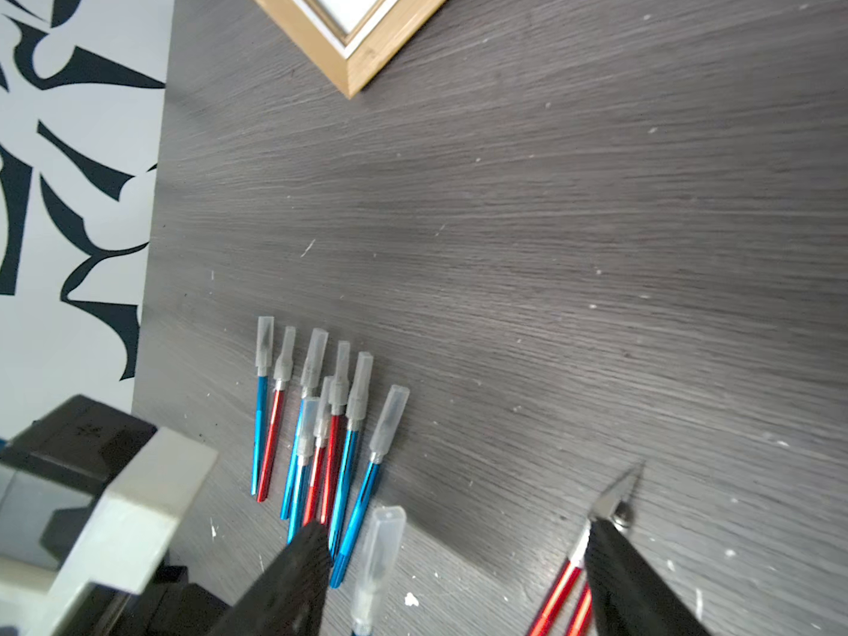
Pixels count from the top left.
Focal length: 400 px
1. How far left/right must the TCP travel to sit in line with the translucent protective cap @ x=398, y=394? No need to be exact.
Best guess: 0.04 metres to the left.
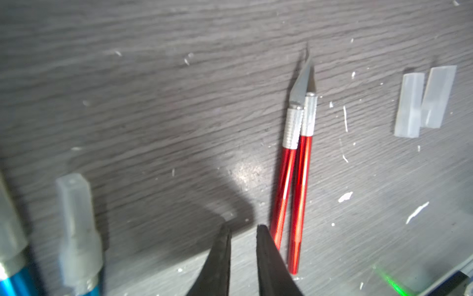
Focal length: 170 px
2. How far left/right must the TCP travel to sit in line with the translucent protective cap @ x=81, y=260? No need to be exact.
Best guess: 0.06 metres to the left.
